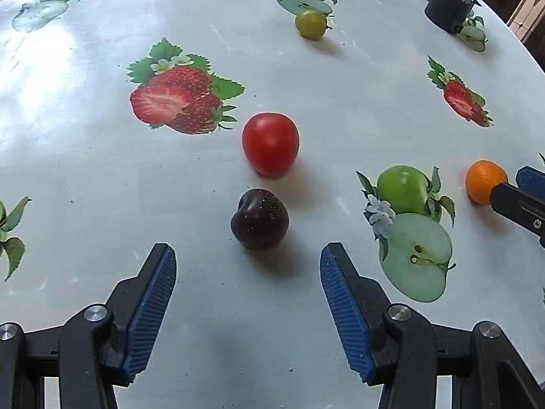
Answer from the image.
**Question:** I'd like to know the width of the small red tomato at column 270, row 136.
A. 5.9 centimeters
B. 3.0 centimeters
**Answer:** B. 3.0 centimeters

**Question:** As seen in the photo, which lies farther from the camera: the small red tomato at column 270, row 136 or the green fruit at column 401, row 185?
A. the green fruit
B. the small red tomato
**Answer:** A. the green fruit

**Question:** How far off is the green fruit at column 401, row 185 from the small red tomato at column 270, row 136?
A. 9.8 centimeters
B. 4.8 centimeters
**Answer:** A. 9.8 centimeters

